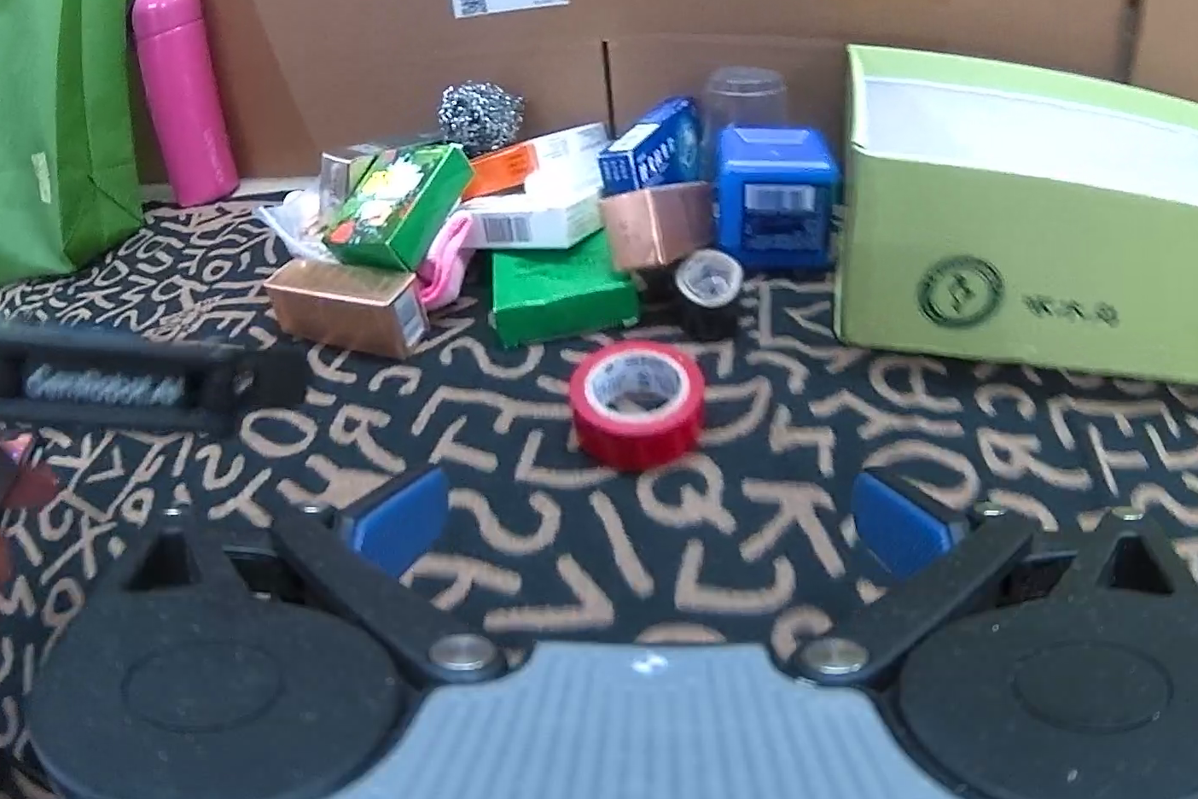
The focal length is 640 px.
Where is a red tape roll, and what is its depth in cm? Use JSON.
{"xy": [629, 441], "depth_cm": 20.0}
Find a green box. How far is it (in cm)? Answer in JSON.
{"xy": [1027, 214], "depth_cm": 19.9}
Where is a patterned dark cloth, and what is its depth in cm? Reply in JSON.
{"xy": [733, 542], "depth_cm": 18.1}
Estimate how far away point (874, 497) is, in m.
0.113
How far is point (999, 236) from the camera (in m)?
0.208
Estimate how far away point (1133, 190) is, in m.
0.178
